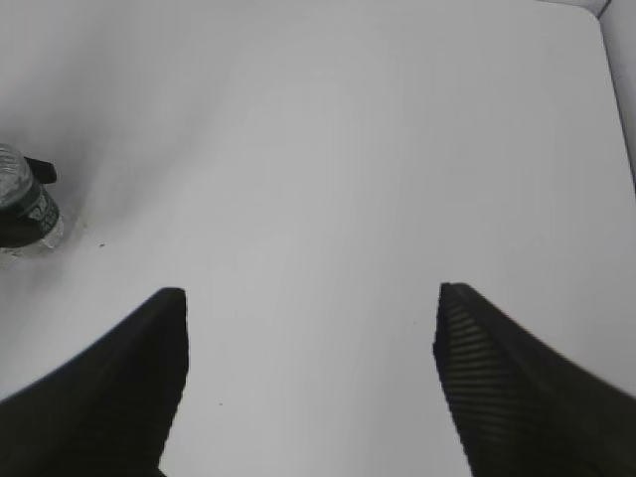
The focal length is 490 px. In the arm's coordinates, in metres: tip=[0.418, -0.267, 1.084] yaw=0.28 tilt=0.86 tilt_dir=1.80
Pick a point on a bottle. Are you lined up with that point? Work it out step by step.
Bottle: at (25, 199)
Where the gripper would land if it went straight down: (289, 410)
Gap right in the picture ≈ -0.199 m
Gap up in the picture ≈ 0.146 m
Picture right, in the arm's axes = (cos(yaw), sin(yaw)) = (cos(0.28), sin(0.28)) = (0.961, 0.276)
Picture up, in the arm's axes = (-sin(yaw), cos(yaw)) = (-0.276, 0.961)
Move = gap right × picture right + gap up × picture up = -0.199 × (0.961, 0.276) + 0.146 × (-0.276, 0.961) = (-0.232, 0.085) m
New position = tip + move = (0.418, -0.267) + (-0.232, 0.085) = (0.186, -0.182) m
Distance to move = √((-0.232)² + 0.085²) = 0.247 m
Lined up (within 0.02 m)? 0.247 ≥ 0.02, so no
